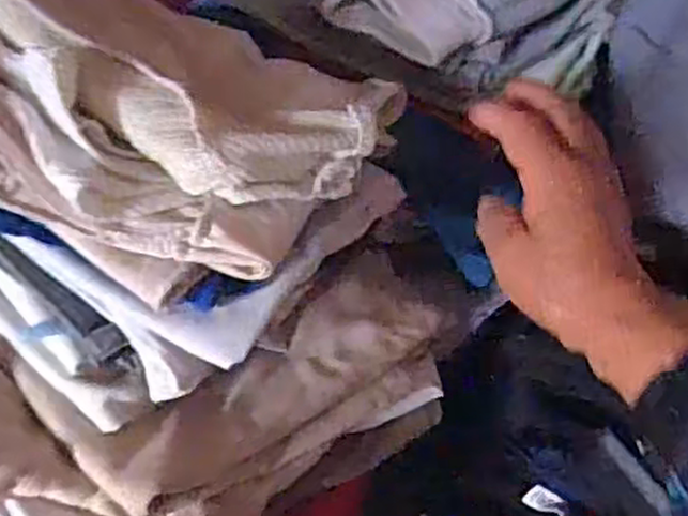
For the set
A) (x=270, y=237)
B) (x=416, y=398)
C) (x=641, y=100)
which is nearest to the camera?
(x=270, y=237)

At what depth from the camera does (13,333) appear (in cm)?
37.8

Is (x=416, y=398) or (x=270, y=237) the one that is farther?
(x=416, y=398)

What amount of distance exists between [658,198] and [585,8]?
16.4 centimetres

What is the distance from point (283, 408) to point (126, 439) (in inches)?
2.90

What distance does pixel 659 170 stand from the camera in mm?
481

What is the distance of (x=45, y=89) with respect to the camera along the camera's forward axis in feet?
1.122

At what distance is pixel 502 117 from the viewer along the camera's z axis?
41.8 cm

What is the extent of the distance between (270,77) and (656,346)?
0.719ft

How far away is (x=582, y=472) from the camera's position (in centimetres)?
52.1

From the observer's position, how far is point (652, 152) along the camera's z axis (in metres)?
0.486

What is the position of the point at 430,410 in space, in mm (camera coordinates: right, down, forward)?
(49, 85, 464)

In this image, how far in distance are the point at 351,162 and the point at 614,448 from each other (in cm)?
26.9

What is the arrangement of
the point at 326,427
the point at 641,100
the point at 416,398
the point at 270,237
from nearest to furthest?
the point at 270,237 → the point at 326,427 → the point at 416,398 → the point at 641,100

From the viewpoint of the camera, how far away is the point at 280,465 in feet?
1.272

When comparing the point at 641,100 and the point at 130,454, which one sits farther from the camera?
the point at 641,100

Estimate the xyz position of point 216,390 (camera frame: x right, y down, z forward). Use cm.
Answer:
(-6.1, 6.4, 40.2)

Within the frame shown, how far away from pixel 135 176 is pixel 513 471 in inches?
12.69

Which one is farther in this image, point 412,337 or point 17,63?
point 412,337

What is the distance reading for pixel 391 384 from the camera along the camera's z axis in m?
0.434

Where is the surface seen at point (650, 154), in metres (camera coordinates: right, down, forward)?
(0.177, -0.059, 0.485)

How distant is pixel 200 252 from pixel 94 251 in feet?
0.137

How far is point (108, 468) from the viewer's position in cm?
34.0
